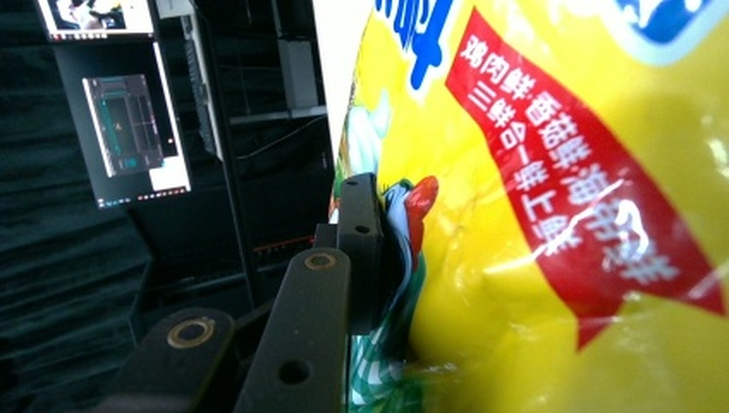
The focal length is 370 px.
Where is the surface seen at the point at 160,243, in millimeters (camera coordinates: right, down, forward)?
(-1033, 186, 1889)

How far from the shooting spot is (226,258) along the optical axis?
2.071 metres

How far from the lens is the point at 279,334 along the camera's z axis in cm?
6.1

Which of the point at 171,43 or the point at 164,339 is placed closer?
the point at 164,339

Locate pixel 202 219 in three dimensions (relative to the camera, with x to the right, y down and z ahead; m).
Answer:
(-0.778, 0.060, 1.790)

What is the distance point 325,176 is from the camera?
81.30 inches

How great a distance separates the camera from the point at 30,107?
1.794 metres

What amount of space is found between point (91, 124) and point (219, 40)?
0.694 meters

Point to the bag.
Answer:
[551, 207]

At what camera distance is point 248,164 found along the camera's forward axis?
6.349 ft

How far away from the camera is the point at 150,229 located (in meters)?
1.764

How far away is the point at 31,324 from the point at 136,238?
68.3 cm

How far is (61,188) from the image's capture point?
1901mm

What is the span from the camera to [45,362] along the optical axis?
202.9 centimetres

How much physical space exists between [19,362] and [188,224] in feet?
4.108

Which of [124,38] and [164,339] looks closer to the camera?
[164,339]

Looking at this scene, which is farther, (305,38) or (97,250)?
(97,250)

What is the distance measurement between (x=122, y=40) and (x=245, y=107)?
51.4 centimetres
